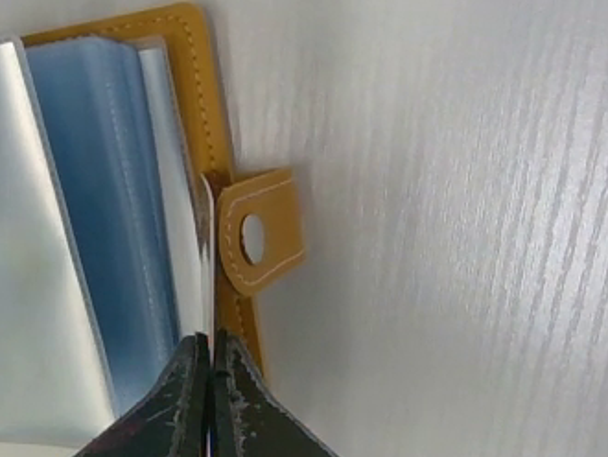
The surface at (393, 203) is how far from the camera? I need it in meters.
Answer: Roughly 0.171 m
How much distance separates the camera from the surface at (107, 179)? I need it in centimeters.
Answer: Roughly 15.9 cm
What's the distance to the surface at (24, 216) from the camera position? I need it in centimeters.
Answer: Roughly 16.0 cm
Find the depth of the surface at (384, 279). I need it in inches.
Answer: Roughly 6.9 in
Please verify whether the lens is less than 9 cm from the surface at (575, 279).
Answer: No
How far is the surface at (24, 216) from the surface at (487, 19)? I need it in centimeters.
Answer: Roughly 11.2 cm
